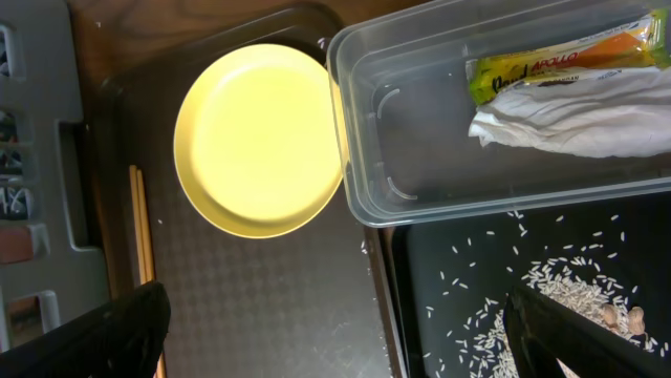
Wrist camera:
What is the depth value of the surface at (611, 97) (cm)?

24.9 centimeters.

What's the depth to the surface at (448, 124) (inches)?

11.6 inches.

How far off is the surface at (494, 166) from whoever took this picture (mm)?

285 millimeters.

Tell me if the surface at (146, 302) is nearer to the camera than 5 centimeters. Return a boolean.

False

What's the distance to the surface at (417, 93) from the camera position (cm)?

30.2 centimeters.

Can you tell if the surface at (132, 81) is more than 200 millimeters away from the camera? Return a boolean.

True

